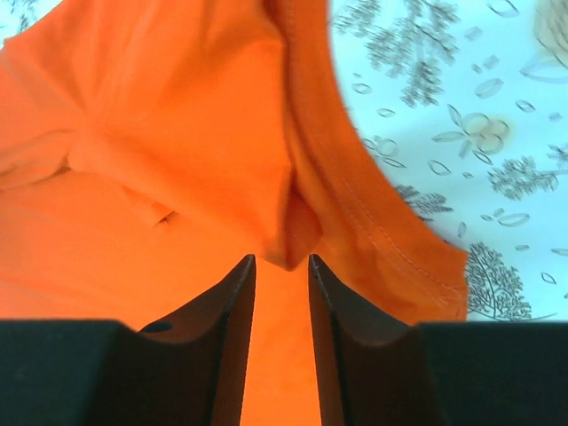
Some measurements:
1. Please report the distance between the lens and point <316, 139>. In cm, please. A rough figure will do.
17
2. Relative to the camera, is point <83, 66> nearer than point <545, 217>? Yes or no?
no
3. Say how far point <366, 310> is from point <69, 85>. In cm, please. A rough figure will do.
22
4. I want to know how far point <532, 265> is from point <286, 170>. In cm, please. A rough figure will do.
12
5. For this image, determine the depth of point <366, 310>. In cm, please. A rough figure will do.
9
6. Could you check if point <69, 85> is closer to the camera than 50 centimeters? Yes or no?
yes
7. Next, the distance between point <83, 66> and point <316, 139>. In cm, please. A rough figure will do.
15
